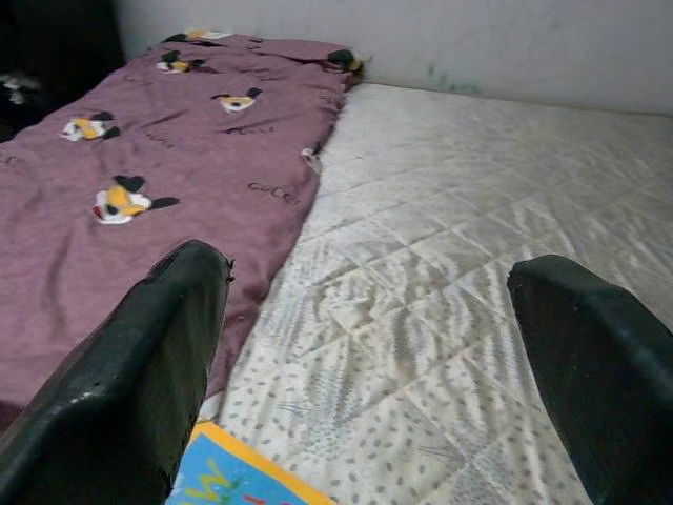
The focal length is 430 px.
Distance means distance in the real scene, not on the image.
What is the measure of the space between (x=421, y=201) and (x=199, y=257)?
0.743 m

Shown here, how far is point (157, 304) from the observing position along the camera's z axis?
6.8 cm

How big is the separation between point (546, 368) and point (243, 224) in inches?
24.14

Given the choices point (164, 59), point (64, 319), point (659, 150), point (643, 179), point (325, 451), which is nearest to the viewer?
point (325, 451)

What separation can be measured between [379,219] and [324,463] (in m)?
0.430

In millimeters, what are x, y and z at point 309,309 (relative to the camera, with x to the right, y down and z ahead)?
(-37, 81, 572)

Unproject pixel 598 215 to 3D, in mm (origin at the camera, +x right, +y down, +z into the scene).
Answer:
(498, -66, 804)

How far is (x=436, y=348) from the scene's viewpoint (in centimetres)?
53.4

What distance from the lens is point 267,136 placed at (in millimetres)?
908

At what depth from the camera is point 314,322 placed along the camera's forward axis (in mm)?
556

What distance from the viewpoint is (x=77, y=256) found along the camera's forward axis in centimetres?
58.9

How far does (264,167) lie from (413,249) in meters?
0.328

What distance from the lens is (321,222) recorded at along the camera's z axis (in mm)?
728

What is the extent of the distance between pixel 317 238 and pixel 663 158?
915 mm

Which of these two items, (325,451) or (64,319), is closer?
(325,451)

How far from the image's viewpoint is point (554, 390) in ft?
0.278

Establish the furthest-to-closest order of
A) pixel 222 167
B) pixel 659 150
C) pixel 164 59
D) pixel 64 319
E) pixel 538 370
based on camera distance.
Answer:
1. pixel 164 59
2. pixel 659 150
3. pixel 222 167
4. pixel 64 319
5. pixel 538 370

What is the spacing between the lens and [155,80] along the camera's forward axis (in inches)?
43.61

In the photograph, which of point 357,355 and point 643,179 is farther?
point 643,179

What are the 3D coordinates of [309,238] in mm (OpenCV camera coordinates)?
(-45, -18, 693)

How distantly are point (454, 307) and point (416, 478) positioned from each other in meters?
0.244

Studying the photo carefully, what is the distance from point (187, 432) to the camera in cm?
7.9

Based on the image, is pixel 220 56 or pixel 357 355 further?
pixel 220 56
